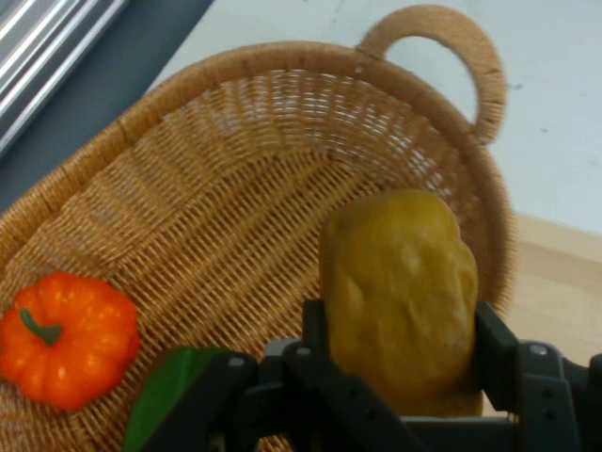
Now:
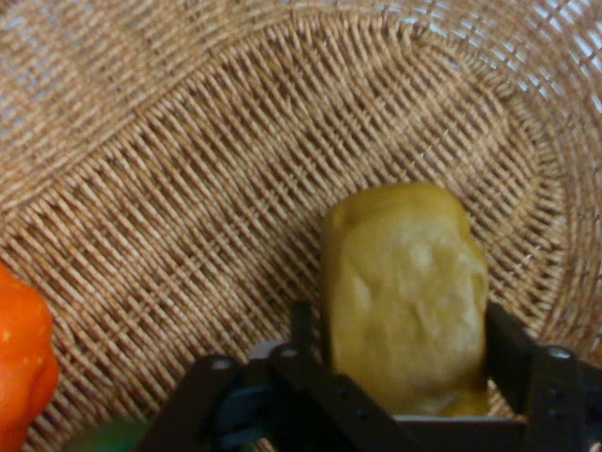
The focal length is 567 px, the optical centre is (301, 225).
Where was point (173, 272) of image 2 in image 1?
[199, 291]
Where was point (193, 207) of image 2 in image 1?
[208, 255]
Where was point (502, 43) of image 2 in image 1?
[378, 156]
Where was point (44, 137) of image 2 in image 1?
[128, 222]
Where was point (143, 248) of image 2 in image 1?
[182, 279]
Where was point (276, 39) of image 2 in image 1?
[251, 162]
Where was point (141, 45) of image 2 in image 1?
[178, 171]
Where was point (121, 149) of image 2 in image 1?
[169, 226]
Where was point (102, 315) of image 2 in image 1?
[160, 316]
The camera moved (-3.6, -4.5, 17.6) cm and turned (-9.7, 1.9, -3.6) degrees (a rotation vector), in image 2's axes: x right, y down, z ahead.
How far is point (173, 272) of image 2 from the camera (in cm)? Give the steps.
Match in image 1: (199, 291)
Lens distortion: small
Corrected for the turn = (199, 291) rotated by (9.7, -1.9, 3.6) degrees = (179, 188)
Shift in y = 188 - 272 = -84 px
Pixels from centre = 188 - 225 = -37 px
Depth = (focal length * move down - pixels from centre * move ahead) / shift = (567 * (-4.5) - (-37) * 17.6) / (-84) = (-2551.5 - (-651.2)) / (-84) = -1900.3 / (-84) = 22.6 cm
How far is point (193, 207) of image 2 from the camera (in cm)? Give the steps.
Match in image 1: (208, 255)
Lens distortion: small
Corrected for the turn = (208, 255) rotated by (9.7, -1.9, 3.6) degrees = (189, 152)
Shift in y = 152 - 207 = -55 px
Pixels from centre = 152 - 225 = -73 px
Depth = (focal length * move down - pixels from centre * move ahead) / shift = (567 * (-4.5) - (-73) * 17.6) / (-55) = (-2551.5 - (-1284.8)) / (-55) = -1266.7 / (-55) = 23.0 cm
